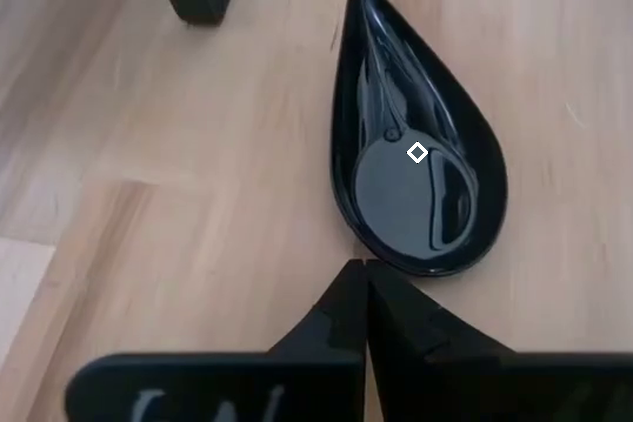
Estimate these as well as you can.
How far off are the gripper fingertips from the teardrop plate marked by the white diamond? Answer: Roughly 4 centimetres
